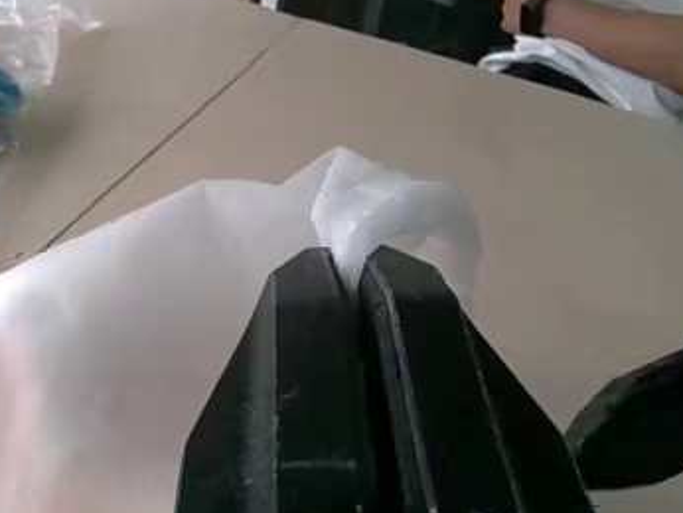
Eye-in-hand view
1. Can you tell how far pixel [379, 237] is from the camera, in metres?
Roughly 0.096 metres from the viewpoint.
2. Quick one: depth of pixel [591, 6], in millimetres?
It's roughly 934 millimetres from the lens.
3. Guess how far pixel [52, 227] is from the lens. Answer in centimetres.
Around 31.7 centimetres.
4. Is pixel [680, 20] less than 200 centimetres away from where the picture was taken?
yes
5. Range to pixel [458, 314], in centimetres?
Roughly 7.7 centimetres.
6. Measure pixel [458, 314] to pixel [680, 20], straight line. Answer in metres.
0.943 metres or so.
